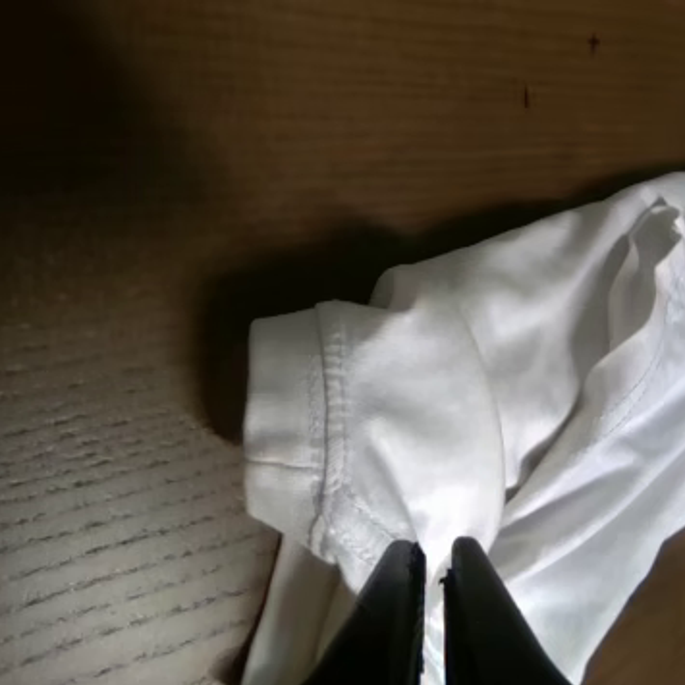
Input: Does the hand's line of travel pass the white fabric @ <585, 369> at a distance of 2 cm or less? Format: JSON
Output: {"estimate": false}
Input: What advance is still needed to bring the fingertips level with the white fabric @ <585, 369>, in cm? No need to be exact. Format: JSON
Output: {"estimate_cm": 10}
